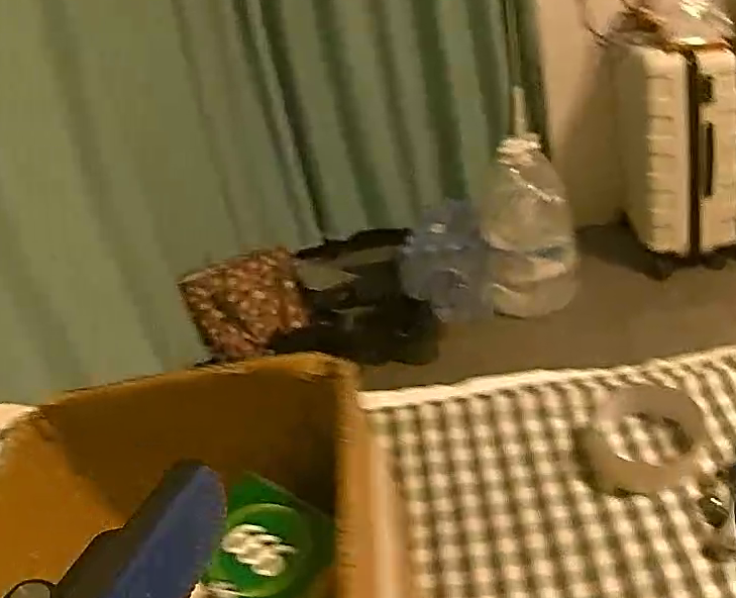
Quick one: depth of the spot at (429,58)? Report lengths in m. Tell me briefly.

About 1.82 m.

Judge whether the spot at (451,317) lies more than 3 m away from the camera. (yes/no)

no

How far from the camera would you say the spot at (145,394) is? Report lengths in m. Tell me briefly.

The depth is 0.34 m.

Is the spot at (512,468) set back farther from the camera than the spot at (532,265)? (yes/no)

no

Which object, the spot at (690,232) or the spot at (619,436), has more distance to the camera? Tell me briefly.

The spot at (690,232) lies farther out.

